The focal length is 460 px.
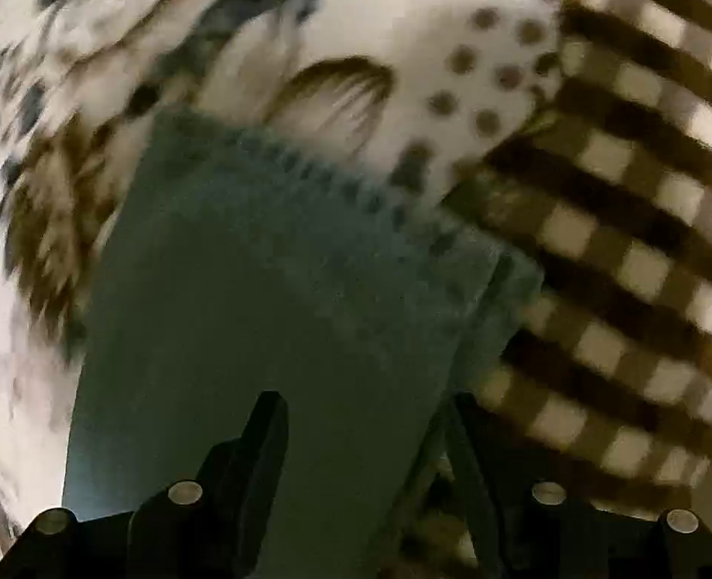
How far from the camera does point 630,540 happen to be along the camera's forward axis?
6.3cm

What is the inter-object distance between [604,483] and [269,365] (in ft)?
0.40

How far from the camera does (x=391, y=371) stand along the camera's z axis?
145 millimetres

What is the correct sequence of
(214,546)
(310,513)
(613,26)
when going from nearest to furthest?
(214,546), (613,26), (310,513)

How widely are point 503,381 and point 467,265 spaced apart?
0.04 m

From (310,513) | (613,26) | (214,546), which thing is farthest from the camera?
(310,513)

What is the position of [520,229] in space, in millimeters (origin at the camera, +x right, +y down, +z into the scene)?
(48, -18, 129)

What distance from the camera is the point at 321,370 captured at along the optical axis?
0.505 ft

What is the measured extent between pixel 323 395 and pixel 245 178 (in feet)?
0.27

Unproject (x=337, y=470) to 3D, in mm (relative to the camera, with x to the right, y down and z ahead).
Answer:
(-7, 64, 155)

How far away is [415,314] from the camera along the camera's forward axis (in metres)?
0.14

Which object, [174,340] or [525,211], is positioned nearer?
[525,211]

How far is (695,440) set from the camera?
112mm

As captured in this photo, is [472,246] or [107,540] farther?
[472,246]

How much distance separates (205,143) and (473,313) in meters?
0.12

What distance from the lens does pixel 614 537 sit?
6.4 cm

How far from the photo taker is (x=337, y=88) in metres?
0.15

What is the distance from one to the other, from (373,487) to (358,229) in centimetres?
8.8

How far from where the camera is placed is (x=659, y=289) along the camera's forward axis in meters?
0.11

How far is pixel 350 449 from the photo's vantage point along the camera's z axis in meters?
0.15

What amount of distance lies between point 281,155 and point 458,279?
0.07 metres

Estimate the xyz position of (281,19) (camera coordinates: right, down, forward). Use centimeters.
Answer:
(-2.9, -10.3, 15.2)

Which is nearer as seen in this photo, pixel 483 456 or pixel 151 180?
pixel 483 456
